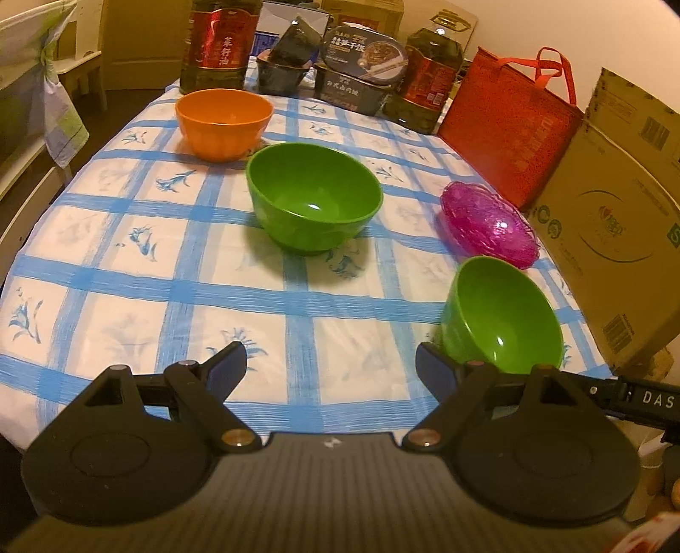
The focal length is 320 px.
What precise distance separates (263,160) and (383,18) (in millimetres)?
1547

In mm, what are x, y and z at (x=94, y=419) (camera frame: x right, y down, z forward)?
(-57, 36, 54)

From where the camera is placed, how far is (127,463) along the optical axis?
1.72 inches

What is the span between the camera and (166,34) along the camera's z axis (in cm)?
135.8

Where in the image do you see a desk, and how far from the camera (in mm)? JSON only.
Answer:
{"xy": [128, 272], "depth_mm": 269}

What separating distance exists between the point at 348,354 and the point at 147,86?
7.337ft

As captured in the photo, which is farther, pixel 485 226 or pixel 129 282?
pixel 485 226

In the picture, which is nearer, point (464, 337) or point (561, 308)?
point (464, 337)

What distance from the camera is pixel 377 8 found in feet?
3.977

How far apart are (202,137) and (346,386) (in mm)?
353

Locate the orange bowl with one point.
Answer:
(223,121)

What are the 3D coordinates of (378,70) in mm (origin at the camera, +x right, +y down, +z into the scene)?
(110, -466, 635)

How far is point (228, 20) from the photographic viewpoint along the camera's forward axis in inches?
18.29

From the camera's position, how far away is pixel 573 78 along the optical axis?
47.8cm

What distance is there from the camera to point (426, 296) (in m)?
0.359

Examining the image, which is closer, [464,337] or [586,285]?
[464,337]

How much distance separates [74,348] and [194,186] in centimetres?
25.3

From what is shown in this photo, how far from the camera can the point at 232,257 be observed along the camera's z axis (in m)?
0.321

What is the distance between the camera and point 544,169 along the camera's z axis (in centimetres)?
53.3
